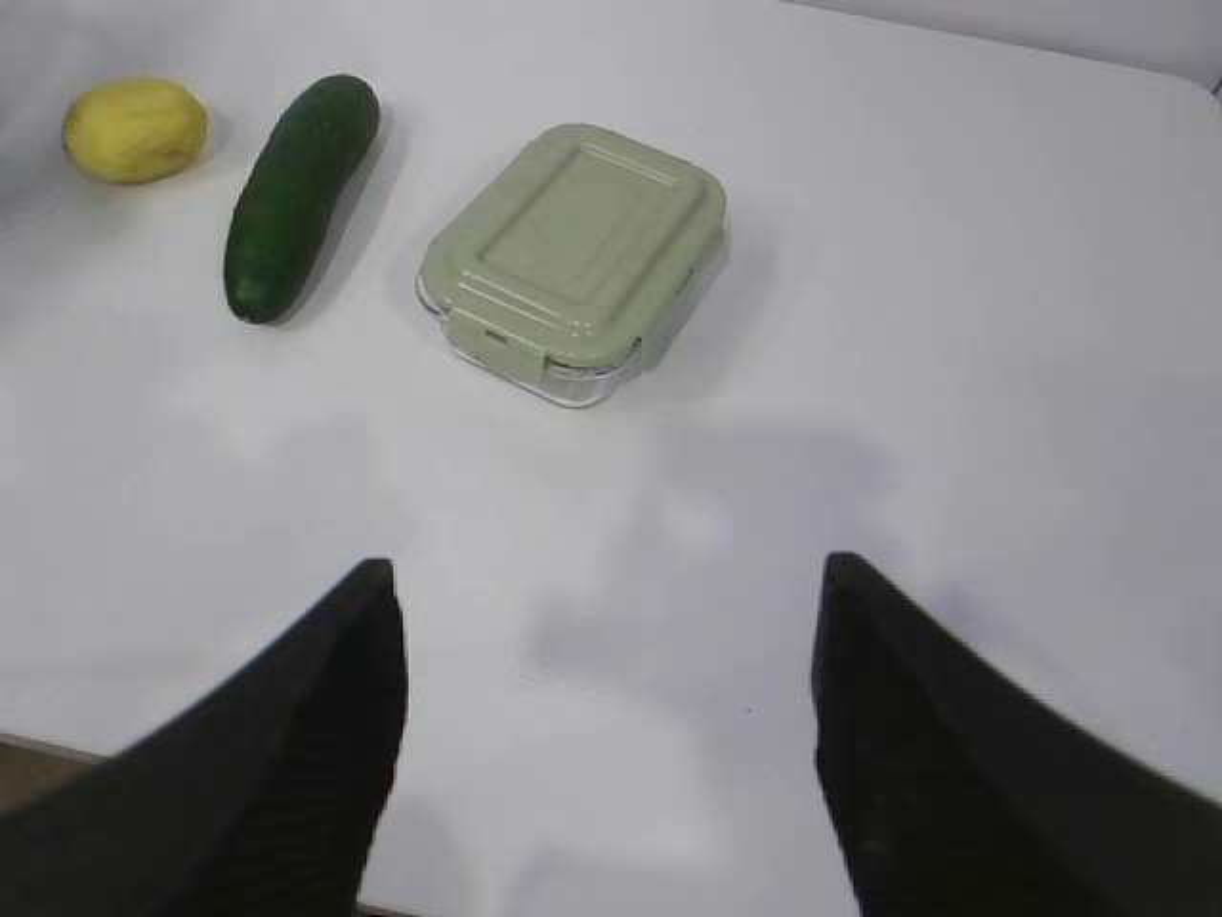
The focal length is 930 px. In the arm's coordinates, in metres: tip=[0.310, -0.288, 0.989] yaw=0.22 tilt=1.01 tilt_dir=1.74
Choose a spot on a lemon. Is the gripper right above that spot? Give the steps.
Lemon: at (134, 130)
Where the gripper would land: (542, 881)
Gap right in the image: about -0.202 m
Gap up in the image: about 0.321 m
Image right, in the arm's axes = (cos(yaw), sin(yaw)) = (cos(0.22), sin(0.22)) = (0.976, 0.218)
Image up, in the arm's axes = (-sin(yaw), cos(yaw)) = (-0.218, 0.976)
Move = gap right * image right + gap up * image up = -0.202 * (0.976, 0.218) + 0.321 * (-0.218, 0.976) = (-0.267, 0.269) m
New position = tip + move = (0.310, -0.288) + (-0.267, 0.269) = (0.043, -0.019) m
Length of the move = sqrt((-0.267)^2 + 0.269^2) = 0.379 m
Lined up (within 0.02 m)? 0.379 >= 0.02, so no
